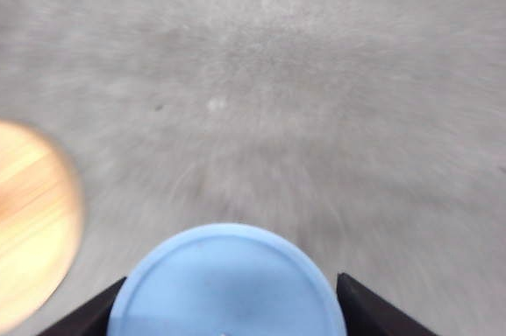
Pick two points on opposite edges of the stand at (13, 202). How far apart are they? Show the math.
Actual size ≈ 13.5 cm
Endpoints: (13, 123), (14, 326)
Size in the image = sqrt((14 - 13)^2 + (326 - 123)^2) = 203 px
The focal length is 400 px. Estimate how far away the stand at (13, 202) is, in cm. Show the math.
Depth = focal length * actual size / size in the image = 400 * 13.5 / 203 = 26.6 cm
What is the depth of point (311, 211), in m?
0.25
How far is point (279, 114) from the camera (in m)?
0.27
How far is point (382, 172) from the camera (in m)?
0.25
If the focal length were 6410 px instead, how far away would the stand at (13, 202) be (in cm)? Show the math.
Depth = focal length * actual size / size in the image = 6410 * 13.5 / 203 = 426.3 cm
